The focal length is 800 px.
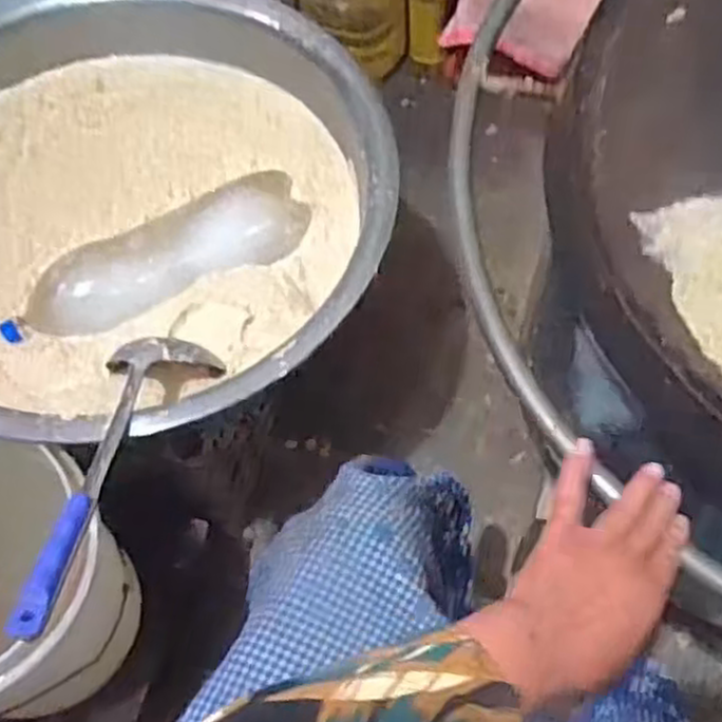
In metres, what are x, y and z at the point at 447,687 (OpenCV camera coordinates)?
(0.040, 0.152, 0.346)

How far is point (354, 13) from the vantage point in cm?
130.3

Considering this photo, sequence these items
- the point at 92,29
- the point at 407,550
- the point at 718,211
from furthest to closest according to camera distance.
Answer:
the point at 92,29 → the point at 718,211 → the point at 407,550

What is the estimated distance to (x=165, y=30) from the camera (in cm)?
107.5

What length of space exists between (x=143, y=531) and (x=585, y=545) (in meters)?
0.55

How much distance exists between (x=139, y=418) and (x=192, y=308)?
0.522ft

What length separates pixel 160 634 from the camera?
0.90 meters

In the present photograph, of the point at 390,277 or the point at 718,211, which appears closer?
the point at 718,211

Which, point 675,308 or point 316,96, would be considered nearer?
point 675,308

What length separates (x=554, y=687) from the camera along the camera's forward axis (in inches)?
14.87

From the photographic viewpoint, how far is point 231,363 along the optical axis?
808 mm

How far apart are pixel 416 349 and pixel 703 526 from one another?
0.58 meters

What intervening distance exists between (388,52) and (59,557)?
1050 mm

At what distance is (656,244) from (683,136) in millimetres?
110

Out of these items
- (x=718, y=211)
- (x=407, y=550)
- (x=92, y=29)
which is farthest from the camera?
(x=92, y=29)

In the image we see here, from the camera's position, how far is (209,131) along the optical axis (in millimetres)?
946

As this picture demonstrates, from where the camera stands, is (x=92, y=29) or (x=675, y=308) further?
(x=92, y=29)

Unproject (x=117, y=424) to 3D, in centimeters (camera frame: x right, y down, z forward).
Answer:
(-19.9, 5.9, 68.1)

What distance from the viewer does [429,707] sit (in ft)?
1.12

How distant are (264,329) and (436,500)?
282 mm

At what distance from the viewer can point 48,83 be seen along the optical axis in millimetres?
957

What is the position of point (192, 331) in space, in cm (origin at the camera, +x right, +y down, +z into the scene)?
(-16.1, -1.9, 81.5)

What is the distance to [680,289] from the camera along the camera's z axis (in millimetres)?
563
